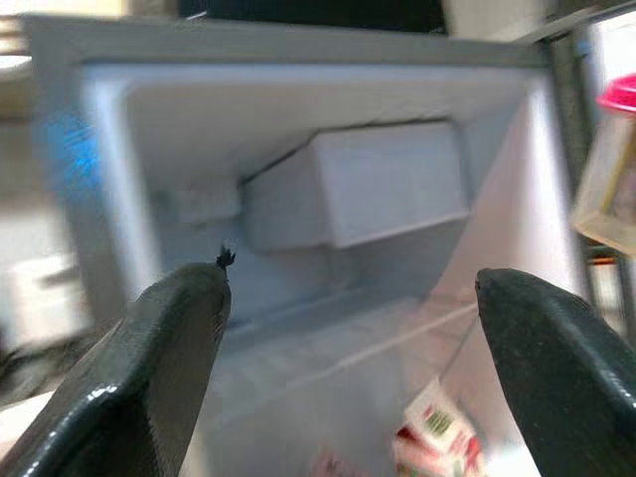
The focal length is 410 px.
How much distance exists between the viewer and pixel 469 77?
33.9 cm

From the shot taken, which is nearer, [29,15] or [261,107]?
[29,15]

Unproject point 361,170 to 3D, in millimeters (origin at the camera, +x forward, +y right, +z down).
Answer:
(379, 37, -64)

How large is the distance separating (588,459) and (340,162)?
0.33 metres

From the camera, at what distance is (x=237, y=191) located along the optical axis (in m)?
0.53

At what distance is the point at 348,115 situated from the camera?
0.35 metres

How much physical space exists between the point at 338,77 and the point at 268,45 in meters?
0.05

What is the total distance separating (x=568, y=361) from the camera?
0.214ft

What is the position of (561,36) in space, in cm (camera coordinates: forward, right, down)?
(35.1, 21.1, -17.8)

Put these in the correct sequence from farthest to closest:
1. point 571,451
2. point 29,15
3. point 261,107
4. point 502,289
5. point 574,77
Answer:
point 574,77 → point 261,107 → point 29,15 → point 502,289 → point 571,451

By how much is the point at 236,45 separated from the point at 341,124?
147 mm

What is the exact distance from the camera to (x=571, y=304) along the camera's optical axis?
0.07 metres

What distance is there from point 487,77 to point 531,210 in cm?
14.0

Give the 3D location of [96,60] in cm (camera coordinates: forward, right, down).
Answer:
(20.2, -11.4, -9.1)

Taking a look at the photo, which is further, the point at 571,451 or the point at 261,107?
the point at 261,107

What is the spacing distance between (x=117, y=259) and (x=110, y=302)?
0.02 m

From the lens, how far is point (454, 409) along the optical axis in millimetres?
433

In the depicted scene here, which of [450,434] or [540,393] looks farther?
[450,434]

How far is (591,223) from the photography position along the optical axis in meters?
0.28

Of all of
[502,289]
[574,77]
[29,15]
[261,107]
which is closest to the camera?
[502,289]

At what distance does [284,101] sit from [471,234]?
0.28m

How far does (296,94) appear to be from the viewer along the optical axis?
28.0 cm

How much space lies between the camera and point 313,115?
0.33 m
